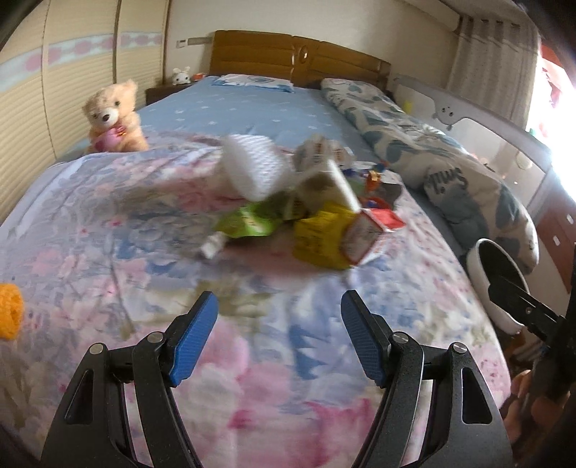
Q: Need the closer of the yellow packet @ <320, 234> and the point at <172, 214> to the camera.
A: yellow packet @ <320, 234>
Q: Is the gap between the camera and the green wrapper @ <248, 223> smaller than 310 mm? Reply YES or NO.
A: YES
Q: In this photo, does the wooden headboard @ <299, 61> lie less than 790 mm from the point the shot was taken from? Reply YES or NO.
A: NO
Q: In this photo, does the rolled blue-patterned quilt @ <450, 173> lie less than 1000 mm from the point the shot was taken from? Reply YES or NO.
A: YES
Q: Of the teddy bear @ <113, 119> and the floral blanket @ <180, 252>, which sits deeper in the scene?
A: teddy bear
